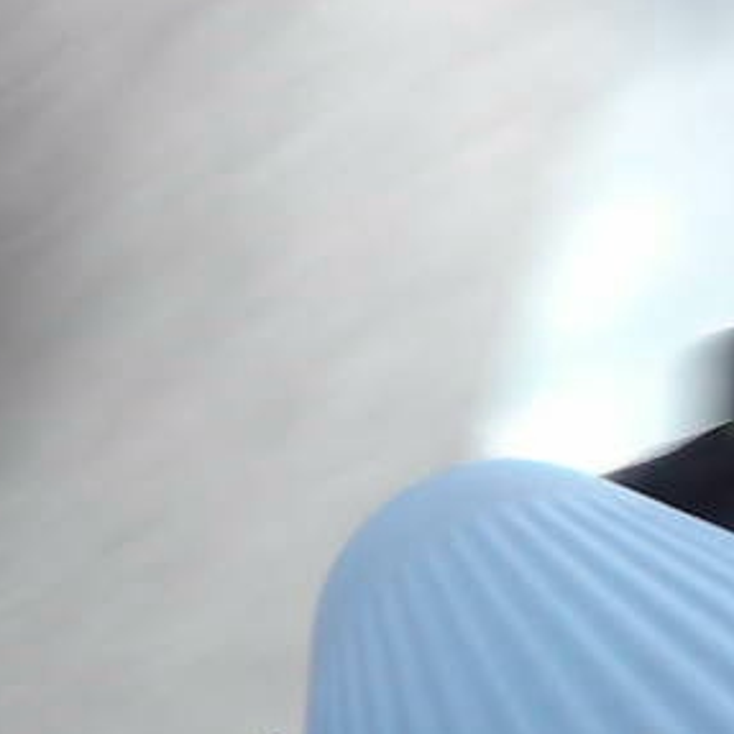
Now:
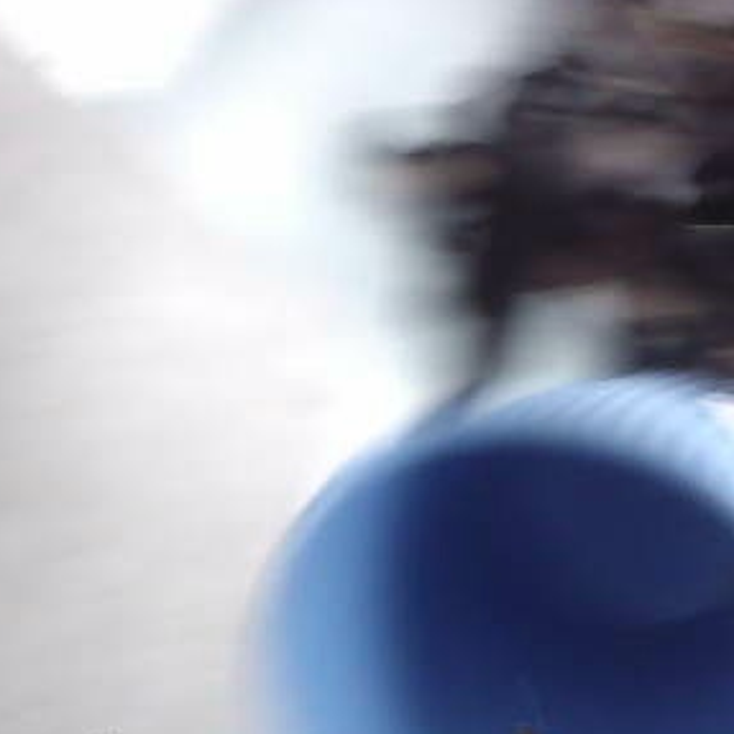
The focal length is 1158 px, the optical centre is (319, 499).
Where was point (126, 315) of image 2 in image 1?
[280, 23]
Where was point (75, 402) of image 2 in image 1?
[216, 140]
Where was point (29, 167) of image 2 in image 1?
out of view
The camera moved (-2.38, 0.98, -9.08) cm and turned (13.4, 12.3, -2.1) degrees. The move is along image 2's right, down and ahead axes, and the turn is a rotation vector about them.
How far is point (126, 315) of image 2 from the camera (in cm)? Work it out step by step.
Same point in image 1: (280, 23)
Lens distortion: small
Without the rotation = (280, 23) rotated by (-13.4, -12.3, 2.1) degrees = (48, 303)
Parallax in x = 48 - 126 = -78 px
Pixels from centre = 48 - 319 = -271 px
Depth = (focal length * move right - pixels from centre * move ahead) / parallax = (1158 * (-2.38) - (-271) * (-9.08)) / (-78) = (-2756.04 - 2460.68) / (-78) = -5216.72 / (-78) = 66.9 cm
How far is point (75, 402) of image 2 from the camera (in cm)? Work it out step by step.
Same point in image 1: (216, 140)
Lens distortion: small
Without the rotation = (216, 140) rotated by (-13.4, -12.3, 2.1) degrees = (-25, 406)
Parallax in x = -25 - 75 = -100 px
Pixels from centre = -25 - 319 = -344 px
Depth = (focal length * move right - pixels from centre * move ahead) / parallax = (1158 * (-2.38) - (-344) * (-9.08)) / (-100) = (-2756.04 - 3123.52) / (-100) = -5879.56 / (-100) = 58.8 cm
